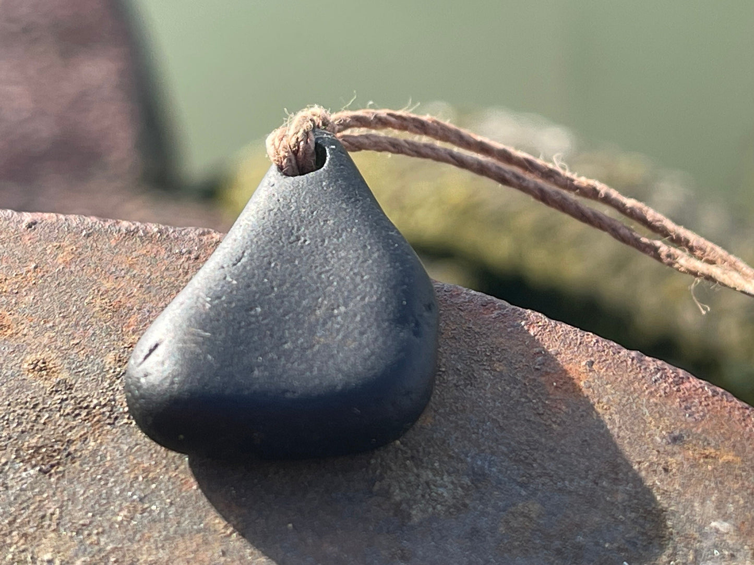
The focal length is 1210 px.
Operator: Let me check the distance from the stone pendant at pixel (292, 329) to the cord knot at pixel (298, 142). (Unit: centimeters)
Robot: 2.3 centimeters
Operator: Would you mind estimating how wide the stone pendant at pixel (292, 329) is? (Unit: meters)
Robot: 0.029 meters
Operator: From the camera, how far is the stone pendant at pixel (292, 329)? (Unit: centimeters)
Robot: 11.4 centimeters
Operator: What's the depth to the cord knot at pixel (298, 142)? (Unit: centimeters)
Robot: 12.6 centimeters
